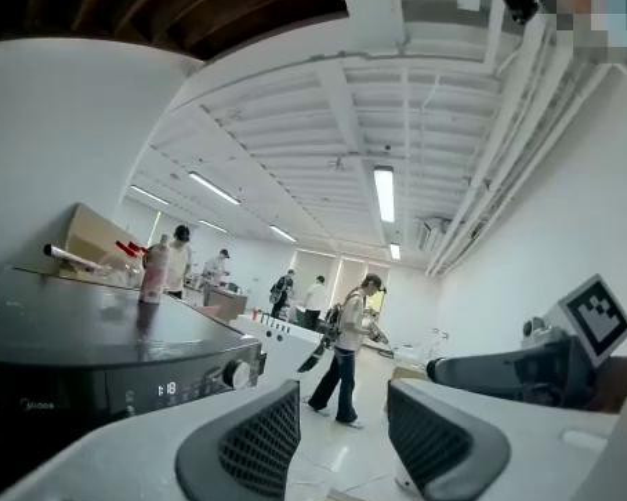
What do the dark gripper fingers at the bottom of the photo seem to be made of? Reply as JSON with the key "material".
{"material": "plastic or rubber"}
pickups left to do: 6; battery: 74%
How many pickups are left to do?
There are 6 pickups left to do.
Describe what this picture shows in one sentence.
A wide-angle view from between two dark gripper fingers shows a bright white room where several people in caps are standing or walking, with a black appliance on the left.
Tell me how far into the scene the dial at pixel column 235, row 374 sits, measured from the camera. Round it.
0.4 meters
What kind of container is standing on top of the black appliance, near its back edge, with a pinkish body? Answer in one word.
Bottle
